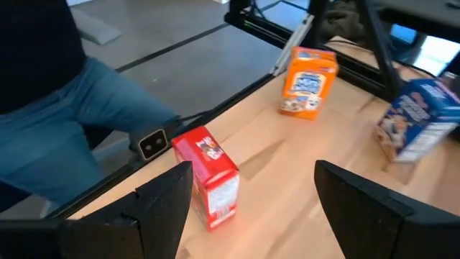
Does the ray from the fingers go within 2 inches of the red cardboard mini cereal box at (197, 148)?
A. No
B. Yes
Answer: A.
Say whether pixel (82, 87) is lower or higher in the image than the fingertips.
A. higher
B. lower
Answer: A.
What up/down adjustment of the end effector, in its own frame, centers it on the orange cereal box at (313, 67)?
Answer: 0.7 inches up
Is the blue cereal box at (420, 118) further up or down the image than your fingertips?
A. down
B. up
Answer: B.
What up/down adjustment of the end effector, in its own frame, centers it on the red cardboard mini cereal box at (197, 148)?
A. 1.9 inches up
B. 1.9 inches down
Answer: B.
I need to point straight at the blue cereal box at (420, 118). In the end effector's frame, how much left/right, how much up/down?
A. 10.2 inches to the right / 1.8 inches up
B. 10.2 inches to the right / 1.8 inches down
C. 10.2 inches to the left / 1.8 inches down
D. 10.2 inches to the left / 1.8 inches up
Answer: B.
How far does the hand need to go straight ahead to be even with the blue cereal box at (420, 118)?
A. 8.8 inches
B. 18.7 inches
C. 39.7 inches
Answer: A.
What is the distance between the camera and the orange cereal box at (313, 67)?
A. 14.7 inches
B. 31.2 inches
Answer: A.
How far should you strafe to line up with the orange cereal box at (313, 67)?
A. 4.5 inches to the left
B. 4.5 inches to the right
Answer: B.
